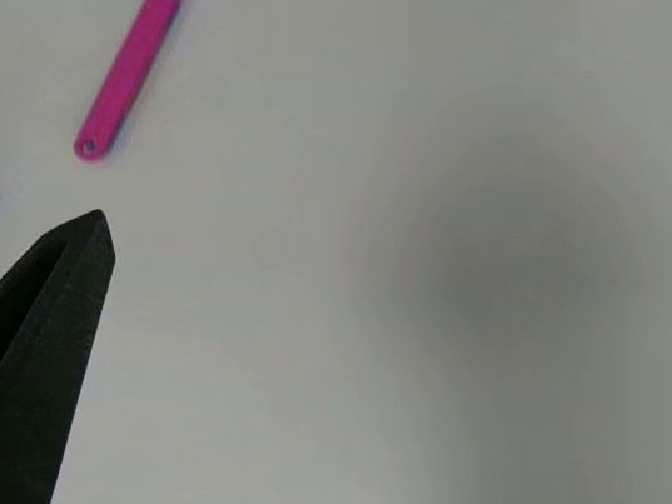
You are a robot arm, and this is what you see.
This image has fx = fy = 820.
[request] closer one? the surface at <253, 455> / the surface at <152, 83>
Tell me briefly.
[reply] The surface at <253, 455> is closer to the camera.
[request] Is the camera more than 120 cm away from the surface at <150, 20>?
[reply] no
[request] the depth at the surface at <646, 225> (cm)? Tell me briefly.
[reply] Looks like 46.8 cm.
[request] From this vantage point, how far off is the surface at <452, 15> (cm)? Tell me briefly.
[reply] Approximately 51.8 cm.
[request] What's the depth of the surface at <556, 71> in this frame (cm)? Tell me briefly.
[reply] I'd say 50.0 cm.
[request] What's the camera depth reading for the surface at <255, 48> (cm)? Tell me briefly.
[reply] It's about 52.5 cm away.
